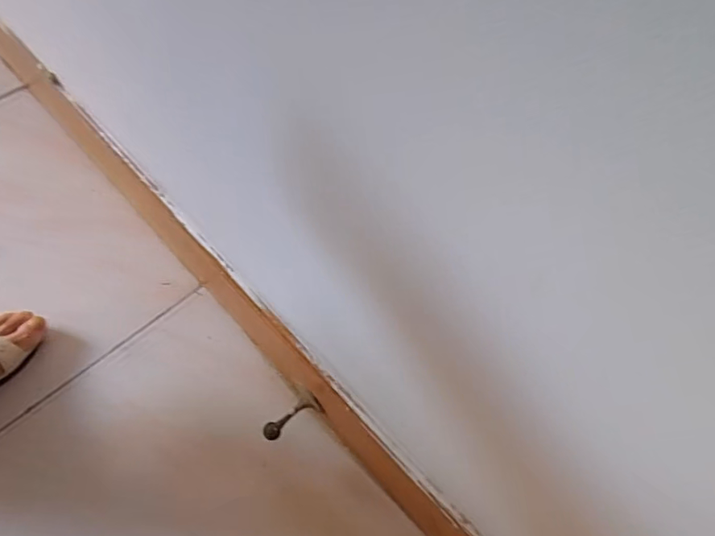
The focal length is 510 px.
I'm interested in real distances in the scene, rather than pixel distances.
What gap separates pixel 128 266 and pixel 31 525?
0.32 metres

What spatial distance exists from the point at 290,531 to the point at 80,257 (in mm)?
464

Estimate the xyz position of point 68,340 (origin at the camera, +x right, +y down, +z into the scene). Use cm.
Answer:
(-36.8, 9.2, 65.1)

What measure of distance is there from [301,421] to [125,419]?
0.21 m

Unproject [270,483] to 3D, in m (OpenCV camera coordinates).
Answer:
(-0.102, 0.250, 0.593)

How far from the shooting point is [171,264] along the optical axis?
71.0 cm

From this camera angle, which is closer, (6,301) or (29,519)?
(29,519)

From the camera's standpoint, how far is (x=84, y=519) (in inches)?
22.37

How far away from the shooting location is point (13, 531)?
562 millimetres

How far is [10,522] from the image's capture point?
0.57 m

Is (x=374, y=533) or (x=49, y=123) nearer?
(x=374, y=533)

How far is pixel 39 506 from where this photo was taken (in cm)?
57.5

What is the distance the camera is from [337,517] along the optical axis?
57.6 centimetres

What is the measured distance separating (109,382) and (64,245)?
0.23m

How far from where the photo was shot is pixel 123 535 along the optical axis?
562 millimetres

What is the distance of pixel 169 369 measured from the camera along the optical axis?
25.38 inches

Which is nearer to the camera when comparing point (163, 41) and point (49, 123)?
point (163, 41)

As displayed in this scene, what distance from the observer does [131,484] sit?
0.58 meters

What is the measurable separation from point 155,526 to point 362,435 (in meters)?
0.25

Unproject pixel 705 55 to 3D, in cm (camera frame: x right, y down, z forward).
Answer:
(23.1, -14.1, 33.8)

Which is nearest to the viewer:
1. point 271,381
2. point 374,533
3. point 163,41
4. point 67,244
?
point 163,41

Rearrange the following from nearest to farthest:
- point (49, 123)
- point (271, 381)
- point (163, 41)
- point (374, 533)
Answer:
point (163, 41) → point (374, 533) → point (271, 381) → point (49, 123)

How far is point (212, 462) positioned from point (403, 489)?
0.22 m
